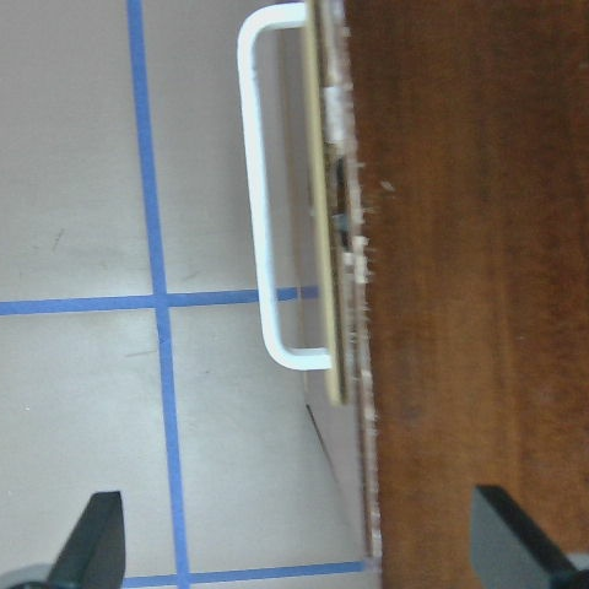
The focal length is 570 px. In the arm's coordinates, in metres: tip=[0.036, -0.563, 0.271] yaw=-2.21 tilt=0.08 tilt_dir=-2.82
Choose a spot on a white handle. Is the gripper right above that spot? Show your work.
White handle: at (317, 355)
Spot straight below the gripper: (244, 315)
Error right in the image ≈ 0.027 m
Error up in the image ≈ 0.011 m (as if seen from straight overhead; perspective puts the point's pixel below the landing spot)
Image right, in the arm's axes = (cos(yaw), sin(yaw)) = (cos(-2.21), sin(-2.21)) = (-0.597, -0.803)
Image up, in the arm's axes = (-sin(yaw), cos(yaw)) = (0.803, -0.597)
Move = error right * image right + error up * image up = 0.027 * (-0.597, -0.803) + 0.011 * (0.803, -0.597) = (-0.007, -0.028) m
New position = tip + move = (0.036, -0.563) + (-0.007, -0.028) = (0.029, -0.591) m
Length of the move = sqrt((-0.007)^2 + (-0.028)^2) = 0.029 m
Lined up (within 0.02 m)? 0.029 >= 0.02, so no
